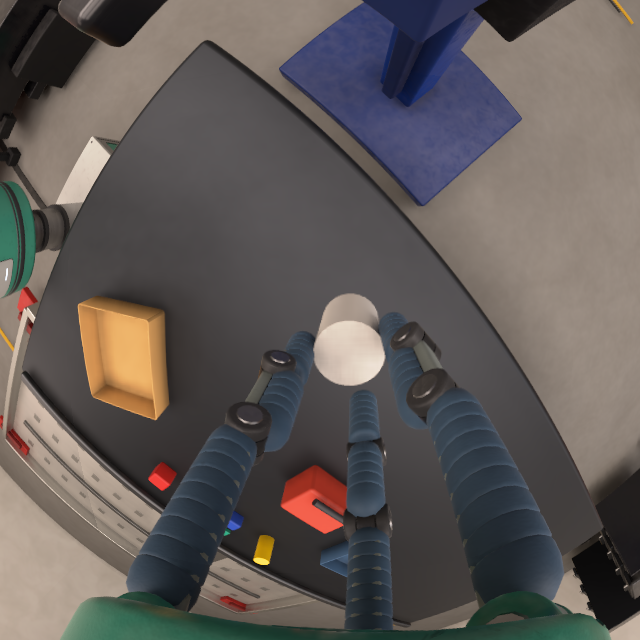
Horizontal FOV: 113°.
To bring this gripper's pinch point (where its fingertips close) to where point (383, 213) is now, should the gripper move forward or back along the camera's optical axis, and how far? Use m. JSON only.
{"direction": "forward", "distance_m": 0.303}

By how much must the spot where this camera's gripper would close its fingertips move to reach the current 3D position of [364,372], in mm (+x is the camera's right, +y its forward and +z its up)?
(6, -1, -1)

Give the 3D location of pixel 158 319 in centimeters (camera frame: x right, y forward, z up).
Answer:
(-29.1, 53.3, 0.1)

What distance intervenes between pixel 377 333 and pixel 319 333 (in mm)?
29

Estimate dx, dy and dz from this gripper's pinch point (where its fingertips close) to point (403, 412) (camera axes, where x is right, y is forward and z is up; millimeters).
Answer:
(8, -71, -3)

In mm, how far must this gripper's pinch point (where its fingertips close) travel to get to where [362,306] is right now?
37

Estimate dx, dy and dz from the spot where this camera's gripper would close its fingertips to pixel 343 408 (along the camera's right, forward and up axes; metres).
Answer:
(0.027, 0.426, -0.140)

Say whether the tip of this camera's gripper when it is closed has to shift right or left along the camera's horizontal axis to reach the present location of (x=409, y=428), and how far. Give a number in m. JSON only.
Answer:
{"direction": "right", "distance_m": 0.159}

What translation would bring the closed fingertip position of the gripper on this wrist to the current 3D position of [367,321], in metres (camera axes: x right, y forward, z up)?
(0.007, -0.005, 0.025)

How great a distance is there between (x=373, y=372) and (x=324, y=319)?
4.0 centimetres

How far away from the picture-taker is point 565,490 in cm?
64.5

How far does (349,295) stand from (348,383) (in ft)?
0.19

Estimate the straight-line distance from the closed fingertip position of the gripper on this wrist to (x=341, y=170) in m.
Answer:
0.38

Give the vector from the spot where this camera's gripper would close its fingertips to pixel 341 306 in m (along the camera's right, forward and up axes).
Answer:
(-0.005, 0.014, 0.033)

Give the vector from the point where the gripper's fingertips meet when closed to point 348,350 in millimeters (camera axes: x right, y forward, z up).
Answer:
(-3, -5, 10)

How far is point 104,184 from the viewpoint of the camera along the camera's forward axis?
480 millimetres

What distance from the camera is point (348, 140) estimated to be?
1169mm

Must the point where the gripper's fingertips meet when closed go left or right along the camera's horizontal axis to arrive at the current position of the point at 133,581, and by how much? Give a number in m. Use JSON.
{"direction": "left", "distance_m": 0.054}

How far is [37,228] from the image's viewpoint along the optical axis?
69.7 centimetres

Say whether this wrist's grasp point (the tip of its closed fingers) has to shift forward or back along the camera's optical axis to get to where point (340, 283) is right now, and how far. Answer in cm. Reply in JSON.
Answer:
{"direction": "forward", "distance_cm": 34.6}
